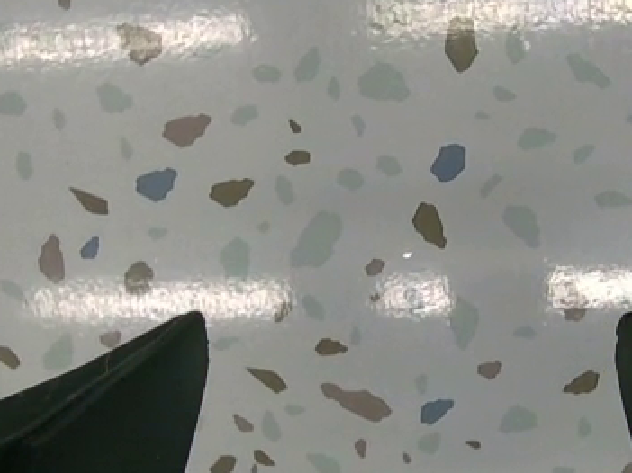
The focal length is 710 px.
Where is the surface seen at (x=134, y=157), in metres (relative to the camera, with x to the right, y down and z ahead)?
(-0.074, -0.033, 0.305)

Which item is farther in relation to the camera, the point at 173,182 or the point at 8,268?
the point at 8,268

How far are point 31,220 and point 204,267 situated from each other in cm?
7.8

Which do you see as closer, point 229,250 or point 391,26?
point 391,26

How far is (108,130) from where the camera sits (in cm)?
30.6

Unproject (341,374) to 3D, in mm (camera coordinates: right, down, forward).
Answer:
(11, 59, 300)

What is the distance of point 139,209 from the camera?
0.309 metres

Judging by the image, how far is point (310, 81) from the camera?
28.2cm

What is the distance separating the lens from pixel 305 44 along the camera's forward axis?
0.280 metres

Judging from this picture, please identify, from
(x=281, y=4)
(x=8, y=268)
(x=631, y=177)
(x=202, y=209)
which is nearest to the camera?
(x=631, y=177)

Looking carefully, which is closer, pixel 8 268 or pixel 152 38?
pixel 152 38

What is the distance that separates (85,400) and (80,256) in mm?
228

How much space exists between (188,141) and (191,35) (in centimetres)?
4.2

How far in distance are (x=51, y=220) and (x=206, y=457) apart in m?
0.123

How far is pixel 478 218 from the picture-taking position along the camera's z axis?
0.275 metres

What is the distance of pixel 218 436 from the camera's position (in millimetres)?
319

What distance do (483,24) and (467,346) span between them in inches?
5.02

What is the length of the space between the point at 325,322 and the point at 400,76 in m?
0.105

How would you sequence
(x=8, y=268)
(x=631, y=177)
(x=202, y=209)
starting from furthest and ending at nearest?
(x=8, y=268) → (x=202, y=209) → (x=631, y=177)

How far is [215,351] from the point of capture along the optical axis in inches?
12.29

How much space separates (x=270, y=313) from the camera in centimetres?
30.3

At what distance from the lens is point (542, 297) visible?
0.274 meters

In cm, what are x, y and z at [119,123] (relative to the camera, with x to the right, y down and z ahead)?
(-7.9, -4.6, 30.4)
